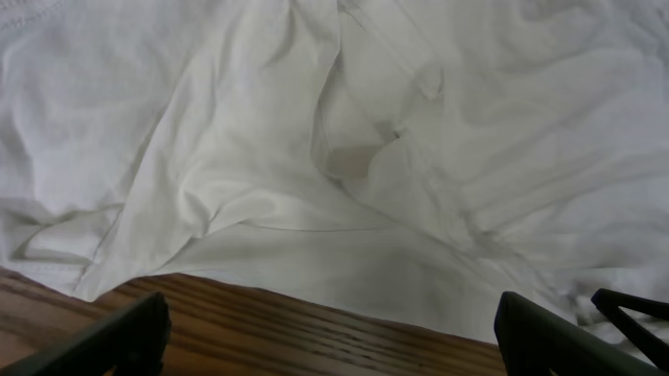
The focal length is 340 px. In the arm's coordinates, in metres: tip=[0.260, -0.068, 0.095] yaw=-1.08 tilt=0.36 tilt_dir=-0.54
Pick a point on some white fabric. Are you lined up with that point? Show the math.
White fabric: at (382, 158)
Spot straight below the gripper: (274, 198)
Gap right in the image ≈ 0.066 m
Gap up in the image ≈ 0.020 m
Image right, in the arm's axes = (cos(yaw), sin(yaw)) = (cos(-1.08), sin(-1.08)) = (0.471, -0.882)
Image up, in the arm's axes = (-sin(yaw), cos(yaw)) = (0.882, 0.471)
Move = gap right × image right + gap up × image up = 0.066 × (0.471, -0.882) + 0.020 × (0.882, 0.471) = (0.049, -0.049) m
Goal = tip + move = (0.260, -0.068) + (0.049, -0.049) = (0.309, -0.117) m
Length of the move = √(0.049² + (-0.049)²) = 0.069 m
Lined up (within 0.02 m)? 0.069 ≥ 0.02, so no
